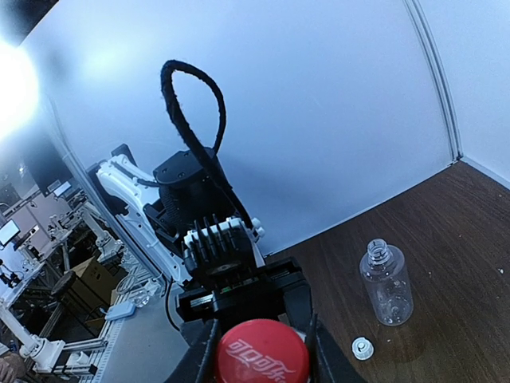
Question: With x growing to the right, is centre_x minus the white cap at (x=362, y=346)'s x less than zero?
Answer: yes

Question: Trimming the picture from its left side, which would disappear sooner: the white cap at (x=362, y=346) or the red cap at (x=260, y=351)?
Answer: the red cap

